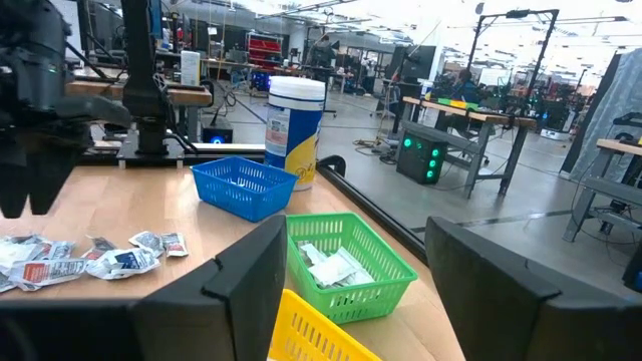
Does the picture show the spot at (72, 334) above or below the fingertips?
In the picture, the spot at (72, 334) is below the fingertips.
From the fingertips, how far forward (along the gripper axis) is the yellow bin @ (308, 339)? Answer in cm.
The forward offset of the yellow bin @ (308, 339) from the gripper's fingertips along the gripper's axis is 11 cm.
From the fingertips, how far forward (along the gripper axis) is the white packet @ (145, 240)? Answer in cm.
The forward offset of the white packet @ (145, 240) from the gripper's fingertips along the gripper's axis is 28 cm.
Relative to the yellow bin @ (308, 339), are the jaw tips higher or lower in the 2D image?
In the 2D image, the jaw tips appear higher than the yellow bin @ (308, 339).
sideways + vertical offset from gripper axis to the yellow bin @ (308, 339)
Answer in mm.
To center the yellow bin @ (308, 339) on the tool axis, the gripper moves 22 mm left and 160 mm down.
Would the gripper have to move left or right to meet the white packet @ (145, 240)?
Relative to the end effector, the white packet @ (145, 240) falls on the left.
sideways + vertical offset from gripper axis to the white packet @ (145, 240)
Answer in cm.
The sideways and vertical offset from the gripper's axis to the white packet @ (145, 240) is 24 cm left and 17 cm down.
